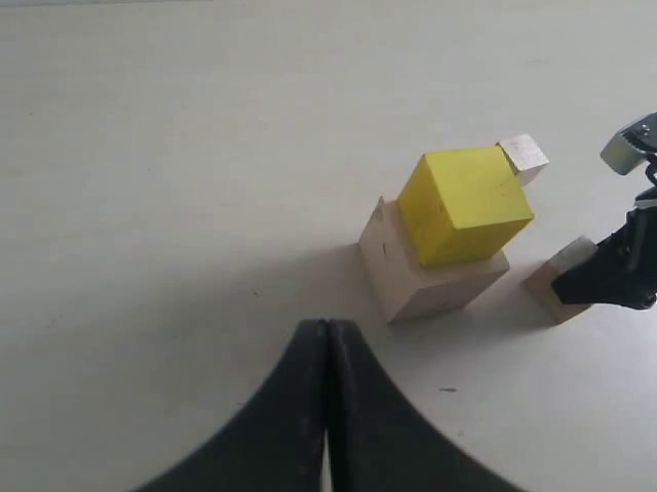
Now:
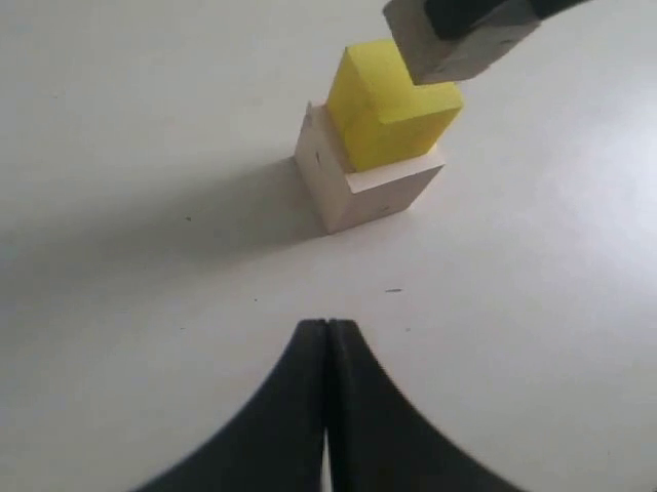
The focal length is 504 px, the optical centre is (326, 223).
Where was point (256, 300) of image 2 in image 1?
hidden
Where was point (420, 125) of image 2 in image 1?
[489, 231]
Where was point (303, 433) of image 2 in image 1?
on the gripper
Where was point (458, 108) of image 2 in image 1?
[529, 219]
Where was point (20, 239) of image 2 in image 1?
[102, 297]
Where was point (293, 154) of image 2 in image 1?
[357, 241]
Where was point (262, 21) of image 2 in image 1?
[340, 117]
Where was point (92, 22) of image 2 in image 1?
[192, 108]
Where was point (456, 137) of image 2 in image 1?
[518, 241]
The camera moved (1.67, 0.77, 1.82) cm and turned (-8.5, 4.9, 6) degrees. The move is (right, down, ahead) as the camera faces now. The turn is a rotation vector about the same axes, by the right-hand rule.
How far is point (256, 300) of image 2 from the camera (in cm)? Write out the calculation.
Same point in image 1: hidden, so can't triangulate
Depth ≈ 38.0 cm
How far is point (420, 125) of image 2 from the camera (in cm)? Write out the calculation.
Same point in image 1: (489, 231)
Lens distortion: small
Without the rotation = (489, 231) rotated by (8.5, -4.9, -6) degrees = (440, 142)
Parallax in x = 440 - 420 = 20 px
Pixels from centre = 440 - 326 = 114 px
Depth = (focal length × move right - pixels from centre × move ahead) / parallax = (504 × 1.67 - 114 × 1.82) / 20 = (841.68 - 207.48) / 20 = 634.2 / 20 = 31.7 cm
